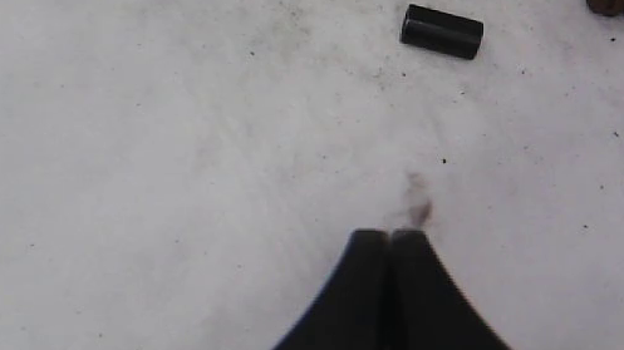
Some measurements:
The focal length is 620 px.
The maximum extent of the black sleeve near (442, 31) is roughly 3.4 centimeters.
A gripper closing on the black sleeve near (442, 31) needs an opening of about 1.7 centimeters.
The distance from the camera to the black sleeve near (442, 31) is 26.6 centimeters.
